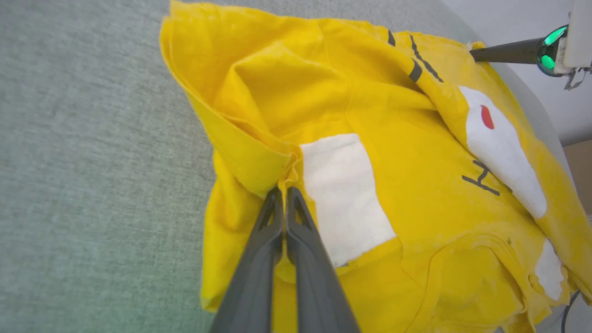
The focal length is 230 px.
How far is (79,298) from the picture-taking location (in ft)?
0.26

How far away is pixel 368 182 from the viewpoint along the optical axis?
0.13 meters

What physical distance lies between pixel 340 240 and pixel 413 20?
202mm

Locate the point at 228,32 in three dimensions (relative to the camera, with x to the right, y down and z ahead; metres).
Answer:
(-0.027, -0.054, 0.091)

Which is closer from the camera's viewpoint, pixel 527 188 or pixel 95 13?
pixel 95 13

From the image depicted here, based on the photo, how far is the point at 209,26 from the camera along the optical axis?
0.277 ft

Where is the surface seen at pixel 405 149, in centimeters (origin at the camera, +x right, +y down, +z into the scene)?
(6.7, -1.0, 14.6)

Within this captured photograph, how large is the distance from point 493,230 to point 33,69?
274mm

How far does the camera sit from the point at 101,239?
8.2 cm

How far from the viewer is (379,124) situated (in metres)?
0.14

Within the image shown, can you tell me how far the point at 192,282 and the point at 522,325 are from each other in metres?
0.26

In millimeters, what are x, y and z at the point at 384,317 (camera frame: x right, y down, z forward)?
(44, 76, 119)

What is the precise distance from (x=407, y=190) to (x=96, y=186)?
0.15 meters

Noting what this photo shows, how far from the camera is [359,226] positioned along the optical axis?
0.392 feet

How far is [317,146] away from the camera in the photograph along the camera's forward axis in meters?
0.11

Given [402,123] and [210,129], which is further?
[402,123]

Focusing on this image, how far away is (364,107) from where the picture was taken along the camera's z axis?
132 mm

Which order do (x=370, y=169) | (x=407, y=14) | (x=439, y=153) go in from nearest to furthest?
(x=370, y=169), (x=439, y=153), (x=407, y=14)

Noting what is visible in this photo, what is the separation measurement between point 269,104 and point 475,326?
0.648 ft

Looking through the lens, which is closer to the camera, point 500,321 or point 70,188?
point 70,188

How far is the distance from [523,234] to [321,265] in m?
0.23

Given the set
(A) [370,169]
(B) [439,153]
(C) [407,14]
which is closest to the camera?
(A) [370,169]

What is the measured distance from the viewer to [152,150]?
9.1 centimetres
